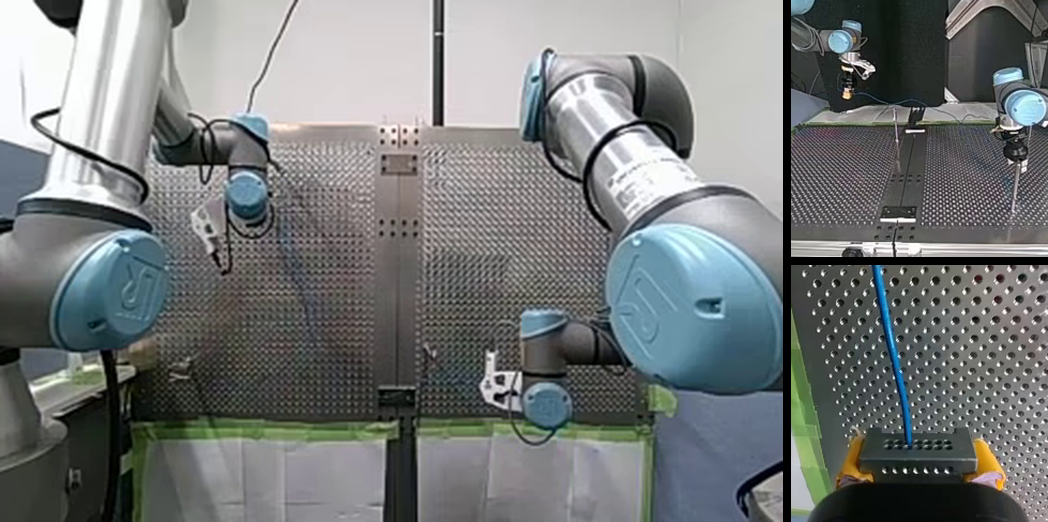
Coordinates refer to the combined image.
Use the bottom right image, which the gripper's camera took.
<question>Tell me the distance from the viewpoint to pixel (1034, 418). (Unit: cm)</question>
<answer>40.0 cm</answer>
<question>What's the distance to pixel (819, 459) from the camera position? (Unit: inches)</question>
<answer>19.5 in</answer>
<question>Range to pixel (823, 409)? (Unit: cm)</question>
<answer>43.2 cm</answer>
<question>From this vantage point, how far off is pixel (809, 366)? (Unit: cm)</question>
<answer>39.4 cm</answer>
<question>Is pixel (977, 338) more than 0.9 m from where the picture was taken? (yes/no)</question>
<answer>No</answer>
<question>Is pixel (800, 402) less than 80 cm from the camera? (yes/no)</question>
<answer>Yes</answer>
